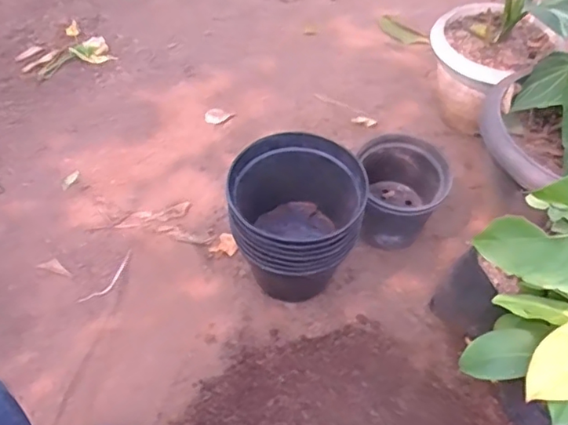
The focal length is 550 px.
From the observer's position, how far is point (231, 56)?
107.5 cm

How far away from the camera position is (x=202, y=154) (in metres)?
0.945

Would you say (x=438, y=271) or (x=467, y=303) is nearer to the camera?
(x=467, y=303)

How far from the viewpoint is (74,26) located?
3.567ft

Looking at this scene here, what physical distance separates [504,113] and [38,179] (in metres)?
0.724

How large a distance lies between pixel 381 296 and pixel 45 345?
0.471 meters

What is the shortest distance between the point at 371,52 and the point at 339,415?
0.755 meters

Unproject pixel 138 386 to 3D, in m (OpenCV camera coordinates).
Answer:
(-0.191, 0.228, 0.732)

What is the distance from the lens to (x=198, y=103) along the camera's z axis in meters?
1.012

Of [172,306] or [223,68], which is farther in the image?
[223,68]

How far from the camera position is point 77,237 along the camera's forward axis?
84.8 centimetres

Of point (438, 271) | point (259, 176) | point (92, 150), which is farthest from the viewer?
point (92, 150)

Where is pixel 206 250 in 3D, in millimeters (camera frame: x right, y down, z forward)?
(-117, 58, 847)

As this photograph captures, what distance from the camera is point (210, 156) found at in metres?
0.928

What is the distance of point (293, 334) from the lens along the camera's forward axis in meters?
0.773

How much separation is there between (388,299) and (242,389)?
0.248m

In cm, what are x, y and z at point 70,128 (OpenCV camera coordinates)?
(-36.7, -14.4, 96.1)

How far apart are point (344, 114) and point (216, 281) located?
40.2 cm

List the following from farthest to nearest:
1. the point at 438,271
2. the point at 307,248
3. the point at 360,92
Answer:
the point at 360,92
the point at 438,271
the point at 307,248

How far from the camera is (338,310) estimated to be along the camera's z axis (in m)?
0.796

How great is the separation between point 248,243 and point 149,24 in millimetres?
663

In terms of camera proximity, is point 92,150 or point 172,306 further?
point 92,150

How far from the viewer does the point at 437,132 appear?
1.005 m
